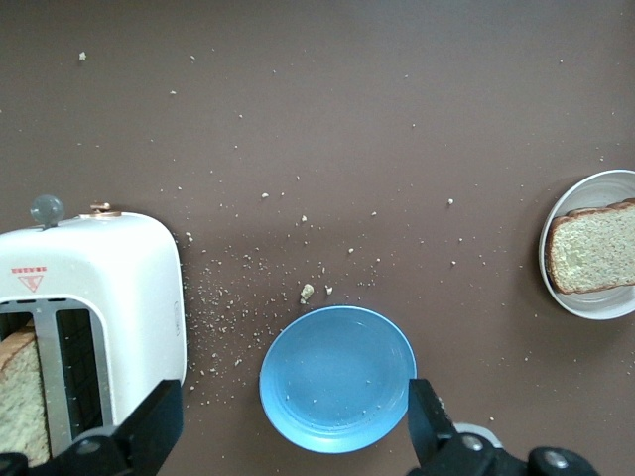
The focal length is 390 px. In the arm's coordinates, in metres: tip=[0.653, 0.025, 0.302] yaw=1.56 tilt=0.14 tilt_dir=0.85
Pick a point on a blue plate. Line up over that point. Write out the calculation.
Blue plate: pixel (338, 369)
Where the gripper would land: (286, 249)
Error right in the image ≈ 0.062 m
Error up in the image ≈ -0.158 m
Image right, in the arm's axes = (cos(yaw), sin(yaw)) = (cos(1.56), sin(1.56)) = (0.011, 1.000)
Image up, in the arm's axes = (-sin(yaw), cos(yaw)) = (-1.000, 0.011)
Move = error right · image right + error up · image up = 0.062 · (0.011, 1.000) + (-0.158) · (-1.000, 0.011) = (0.159, 0.060) m
New position = tip + move = (0.653, 0.025) + (0.159, 0.060) = (0.812, 0.085) m
Distance to move = √(0.159² + 0.060²) = 0.170 m
Lined up to begin with (within 0.02 m)? 0.170 ≥ 0.02, so no
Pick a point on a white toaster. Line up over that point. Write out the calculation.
White toaster: pixel (95, 277)
Where the gripper would land: (286, 249)
Error right in the image ≈ -0.146 m
Error up in the image ≈ 0.016 m, after correcting for the viewing angle (in raw pixels, the point is below the landing spot)
Image right, in the arm's axes = (cos(yaw), sin(yaw)) = (cos(1.56), sin(1.56)) = (0.011, 1.000)
Image up, in the arm's axes = (-sin(yaw), cos(yaw)) = (-1.000, 0.011)
Move = error right · image right + error up · image up = -0.146 · (0.011, 1.000) + 0.016 · (-1.000, 0.011) = (-0.018, -0.146) m
New position = tip + move = (0.653, 0.025) + (-0.018, -0.146) = (0.635, -0.121) m
Distance to move = √((-0.018)² + (-0.146)²) = 0.147 m
Lined up to begin with (within 0.02 m)? 0.147 ≥ 0.02, so no
